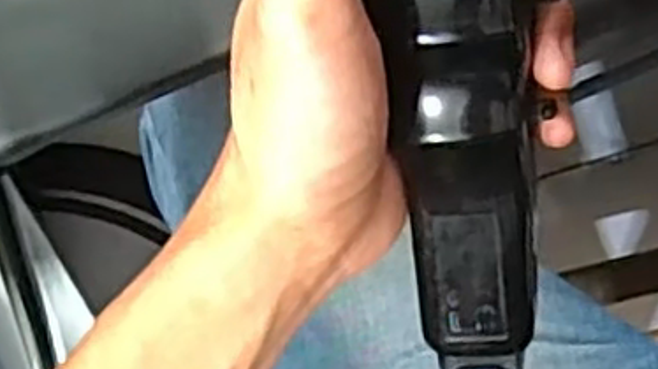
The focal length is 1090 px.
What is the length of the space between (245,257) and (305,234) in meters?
0.017

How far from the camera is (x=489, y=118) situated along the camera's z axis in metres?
0.313

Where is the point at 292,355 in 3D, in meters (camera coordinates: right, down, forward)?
(-0.019, 0.088, 0.567)

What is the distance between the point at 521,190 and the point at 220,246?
88mm

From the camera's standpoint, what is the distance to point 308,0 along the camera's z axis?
25.3 centimetres

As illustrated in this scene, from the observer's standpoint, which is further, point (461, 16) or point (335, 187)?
point (461, 16)

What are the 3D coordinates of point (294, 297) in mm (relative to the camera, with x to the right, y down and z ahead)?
(-9, 31, 298)

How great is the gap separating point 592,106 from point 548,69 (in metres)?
0.821

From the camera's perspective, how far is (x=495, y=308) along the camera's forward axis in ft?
1.065

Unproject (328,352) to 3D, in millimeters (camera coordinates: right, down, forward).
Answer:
(-1, 85, 558)

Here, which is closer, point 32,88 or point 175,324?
point 175,324

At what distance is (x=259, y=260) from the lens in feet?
0.942

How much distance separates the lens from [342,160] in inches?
10.71

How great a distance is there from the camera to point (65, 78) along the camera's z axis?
1.702 feet

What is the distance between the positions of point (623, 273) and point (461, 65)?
0.717 metres

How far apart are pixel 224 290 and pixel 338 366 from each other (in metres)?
0.275

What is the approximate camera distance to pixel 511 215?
31.3 centimetres

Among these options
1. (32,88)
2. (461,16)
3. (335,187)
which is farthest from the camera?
(32,88)

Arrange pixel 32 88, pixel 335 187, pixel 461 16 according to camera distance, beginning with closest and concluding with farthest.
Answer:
1. pixel 335 187
2. pixel 461 16
3. pixel 32 88

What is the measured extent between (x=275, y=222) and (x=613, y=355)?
1.039ft

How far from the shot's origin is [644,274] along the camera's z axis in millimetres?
988

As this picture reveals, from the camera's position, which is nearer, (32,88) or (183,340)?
(183,340)

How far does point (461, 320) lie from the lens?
328 millimetres
